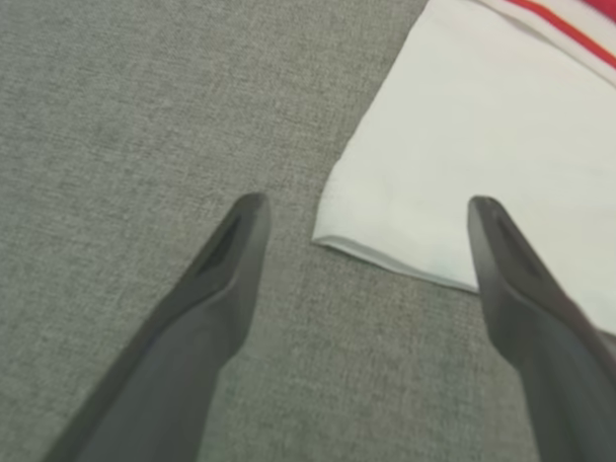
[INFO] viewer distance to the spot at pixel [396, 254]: 12.3 centimeters.
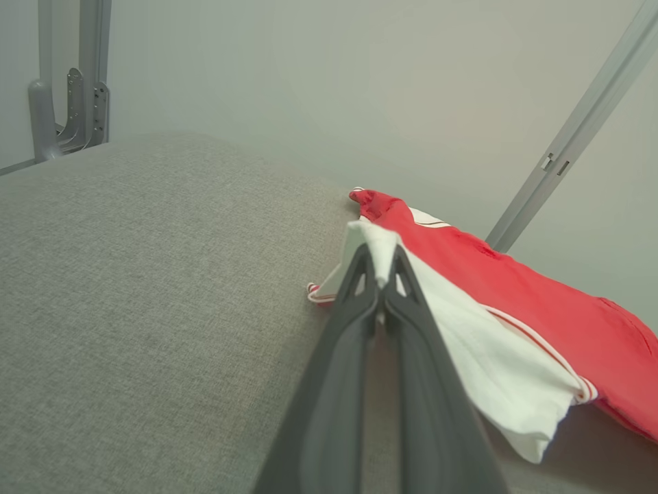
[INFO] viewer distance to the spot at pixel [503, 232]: 76.4 centimeters.
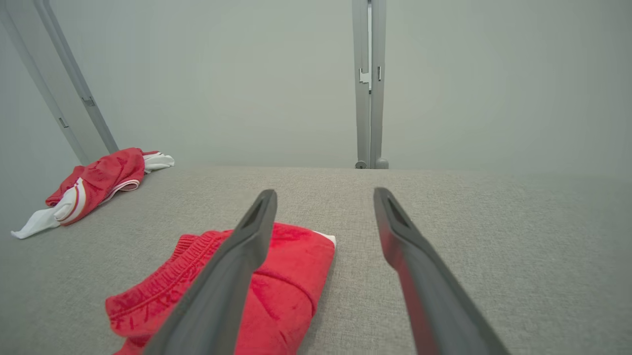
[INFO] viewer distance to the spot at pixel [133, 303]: 18.9 centimeters.
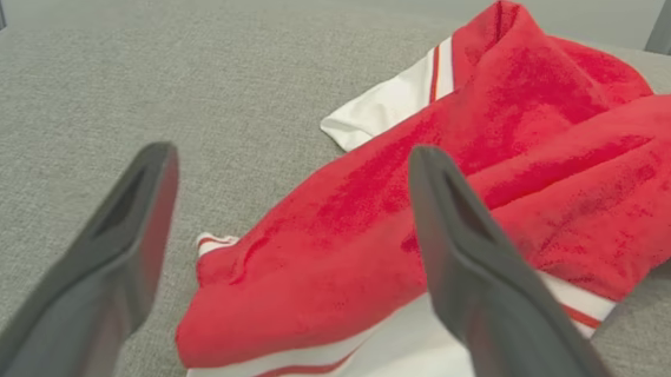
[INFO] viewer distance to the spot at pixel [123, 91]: 32.6 centimeters.
